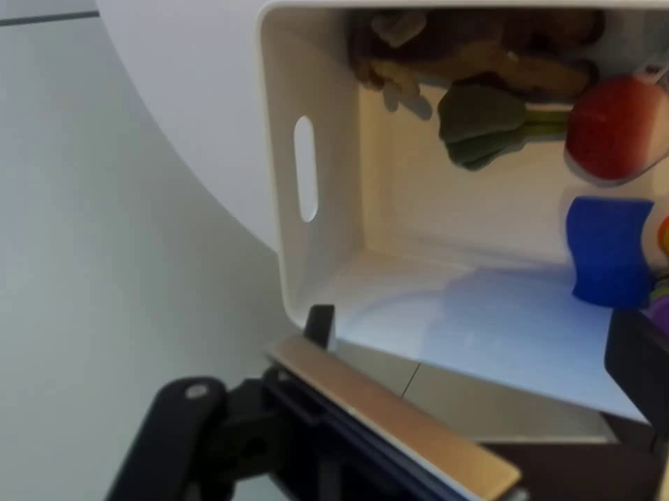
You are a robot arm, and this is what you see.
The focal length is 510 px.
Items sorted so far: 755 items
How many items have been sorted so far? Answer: 755 items
I'd like to know which is nearer the camera: the red-and-white toy @ (614, 129) or the surface at (394, 302). Answer: red-and-white toy @ (614, 129)
Measure the straight-line distance from the surface at (656, 218) to the spot @ (478, 53). Give it in cm. Leave out the unit. Answer: 22.8
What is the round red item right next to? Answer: a green, leafy-looking item
Measure the surface at (490, 318) to the red-and-white toy @ (614, 129), straight line. Give it in cm. Leave out the unit. Answer: 21.1
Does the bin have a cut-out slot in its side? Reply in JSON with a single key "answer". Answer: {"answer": "yes"}
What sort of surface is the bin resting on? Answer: a white, round-edged surface
